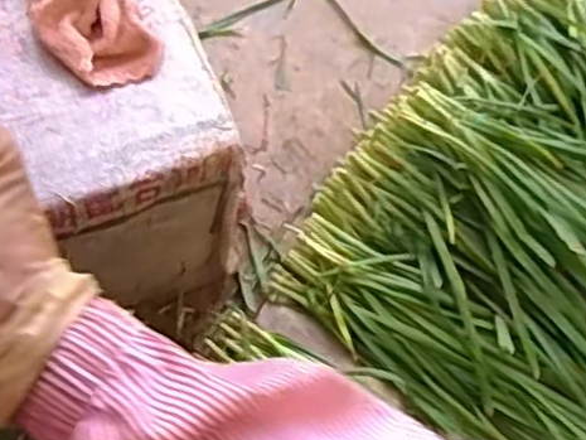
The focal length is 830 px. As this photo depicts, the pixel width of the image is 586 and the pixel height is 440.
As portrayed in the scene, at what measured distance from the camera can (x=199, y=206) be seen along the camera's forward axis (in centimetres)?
68.8

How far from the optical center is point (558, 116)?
936mm

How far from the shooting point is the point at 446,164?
87.1 centimetres

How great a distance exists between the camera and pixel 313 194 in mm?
935

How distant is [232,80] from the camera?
3.283ft

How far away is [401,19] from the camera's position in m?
1.086

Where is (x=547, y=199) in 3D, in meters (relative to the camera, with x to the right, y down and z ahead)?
(0.248, -0.016, 0.882)

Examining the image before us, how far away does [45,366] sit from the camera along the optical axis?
25.5cm

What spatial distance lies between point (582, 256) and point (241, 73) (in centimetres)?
43.0

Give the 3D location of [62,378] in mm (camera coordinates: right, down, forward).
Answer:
(-75, 51, 257)

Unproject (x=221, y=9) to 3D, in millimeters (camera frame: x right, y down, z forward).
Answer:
(-94, -254, 1045)

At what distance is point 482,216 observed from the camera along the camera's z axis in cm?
86.2

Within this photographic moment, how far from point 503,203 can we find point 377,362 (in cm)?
19.9

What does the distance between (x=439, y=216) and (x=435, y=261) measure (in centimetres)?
4.5

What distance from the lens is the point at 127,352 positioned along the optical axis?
0.873 feet
